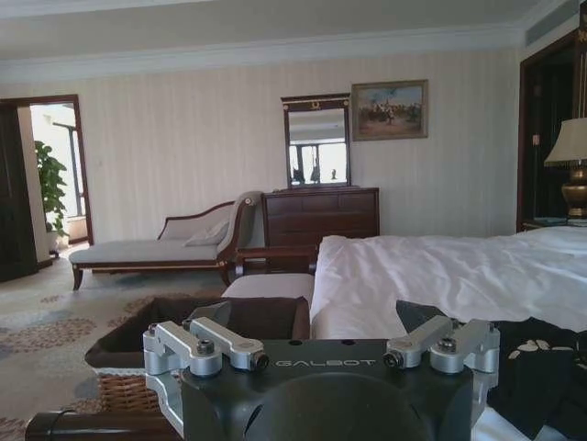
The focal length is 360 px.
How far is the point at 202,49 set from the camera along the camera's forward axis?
12.313 feet

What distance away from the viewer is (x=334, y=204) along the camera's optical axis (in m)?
3.444

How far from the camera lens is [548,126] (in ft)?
11.618

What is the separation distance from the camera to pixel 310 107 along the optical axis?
3754 mm

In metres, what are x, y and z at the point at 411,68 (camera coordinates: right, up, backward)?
(1.208, 1.627, -3.711)

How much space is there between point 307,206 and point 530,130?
7.807 ft

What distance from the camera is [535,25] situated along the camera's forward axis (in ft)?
11.055

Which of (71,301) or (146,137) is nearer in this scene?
(71,301)

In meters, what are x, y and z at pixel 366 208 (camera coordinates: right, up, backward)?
(0.683, 0.170, -3.431)

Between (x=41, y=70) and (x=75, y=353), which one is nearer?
(x=75, y=353)

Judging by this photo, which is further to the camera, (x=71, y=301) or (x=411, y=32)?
(x=411, y=32)

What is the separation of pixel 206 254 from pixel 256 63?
6.725ft

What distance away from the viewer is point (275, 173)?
388.7 cm

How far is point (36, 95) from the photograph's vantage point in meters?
3.902

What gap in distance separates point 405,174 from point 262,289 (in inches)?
103.16

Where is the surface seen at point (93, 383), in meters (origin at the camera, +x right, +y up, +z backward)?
(-0.964, -0.753, -1.721)

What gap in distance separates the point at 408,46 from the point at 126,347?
392.4 centimetres

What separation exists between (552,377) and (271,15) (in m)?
3.403

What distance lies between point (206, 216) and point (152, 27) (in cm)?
181.7

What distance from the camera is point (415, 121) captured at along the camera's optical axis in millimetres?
3760

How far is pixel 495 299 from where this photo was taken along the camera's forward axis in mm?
962

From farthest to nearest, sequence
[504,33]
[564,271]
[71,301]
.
[504,33] > [71,301] > [564,271]

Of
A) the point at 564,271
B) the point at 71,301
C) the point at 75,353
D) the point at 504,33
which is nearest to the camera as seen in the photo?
the point at 564,271
